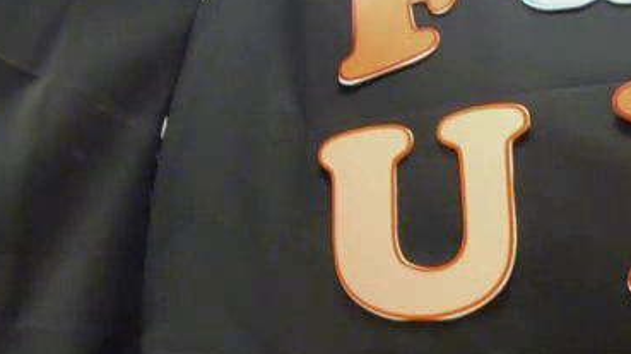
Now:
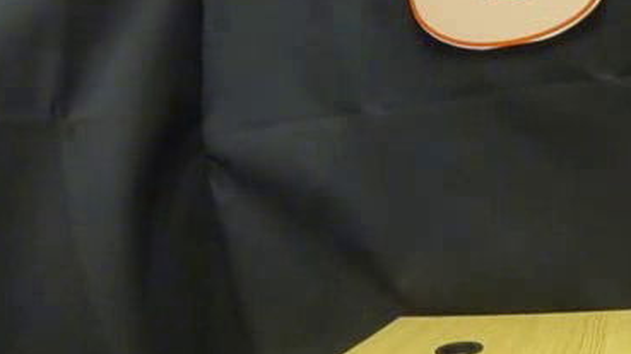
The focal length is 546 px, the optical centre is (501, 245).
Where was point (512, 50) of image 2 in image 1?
[421, 324]
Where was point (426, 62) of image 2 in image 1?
[345, 318]
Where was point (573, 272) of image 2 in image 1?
out of view
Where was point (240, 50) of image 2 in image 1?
[180, 273]
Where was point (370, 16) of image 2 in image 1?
[298, 261]
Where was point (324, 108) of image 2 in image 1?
[250, 344]
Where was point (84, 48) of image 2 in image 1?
[38, 259]
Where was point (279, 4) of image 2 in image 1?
[219, 235]
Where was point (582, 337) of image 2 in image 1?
out of view
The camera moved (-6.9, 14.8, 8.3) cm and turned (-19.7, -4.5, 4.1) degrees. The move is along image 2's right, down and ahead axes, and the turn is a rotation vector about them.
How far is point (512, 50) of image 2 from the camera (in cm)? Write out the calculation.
In image 1: (421, 324)
Lens distortion: too large to triangulate
Estimated depth ≈ 66.0 cm
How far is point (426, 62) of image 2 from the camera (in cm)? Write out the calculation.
In image 1: (345, 318)
Lens distortion: too large to triangulate
Estimated depth ≈ 69.5 cm
